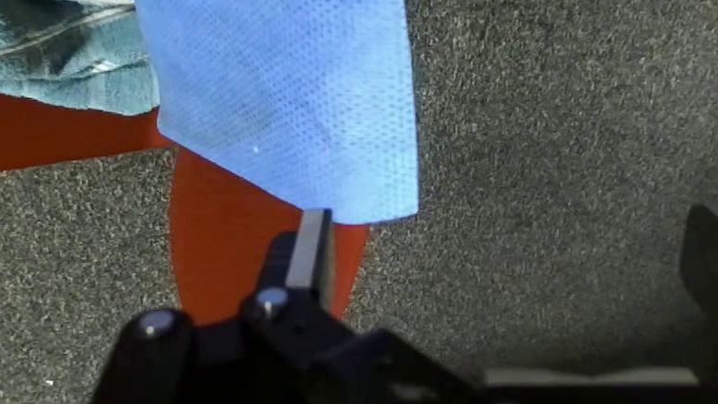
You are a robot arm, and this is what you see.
### From the camera's point of view, is the blue cloth at (263,18) or the spot at pixel (392,235) farther away?
spot at pixel (392,235)

### Check whether the spot at pixel (116,109) lies at a greater depth than the spot at pixel (507,40). Return a boolean.
False

### At what distance from the camera does the spot at pixel (654,110) appear (feet)? No need to be exact. Number only.
4

### The spot at pixel (372,320) is how far from the camera (feet)? No need to be exact. Number only.
5

### Estimate how far from the lens the spot at pixel (43,367) is. I need it in feet. No need to be exact. Number only.
4

### Please report the distance between the lens and the spot at pixel (439,255). I need it in feet. No need to be exact. Number only.
5

### What is the true 3D distance from the spot at pixel (507,40) to the blue cloth at (263,18) (feet)? No need to be exact. Number only.
3

### Straight-line distance, the spot at pixel (43,367) to the spot at pixel (372,320) (feet)? No need to be exact. Number only.
2

